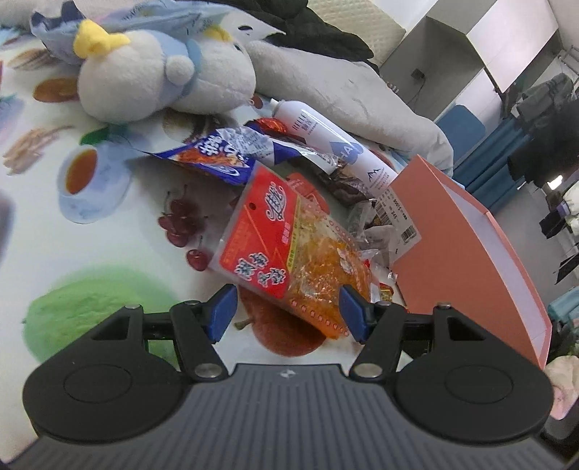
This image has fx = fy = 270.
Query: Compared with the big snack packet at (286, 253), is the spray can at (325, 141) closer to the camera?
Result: No
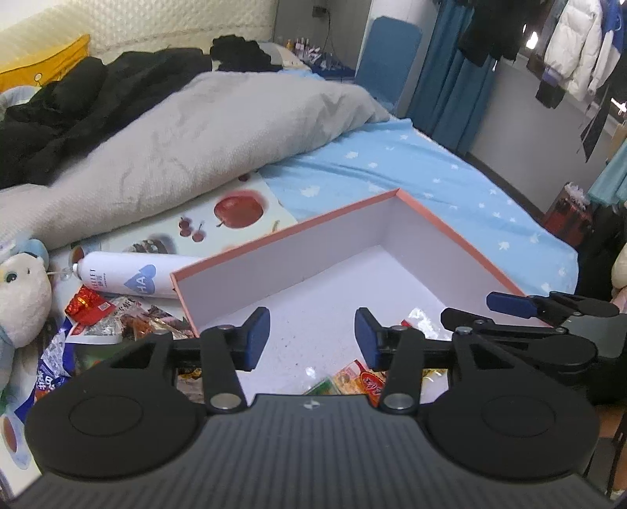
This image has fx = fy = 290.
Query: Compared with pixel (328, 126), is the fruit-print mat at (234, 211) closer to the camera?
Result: Yes
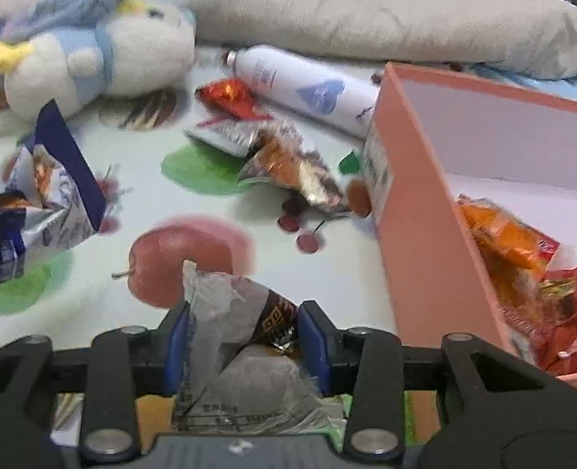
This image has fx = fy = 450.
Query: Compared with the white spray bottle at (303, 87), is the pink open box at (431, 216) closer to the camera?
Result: Yes
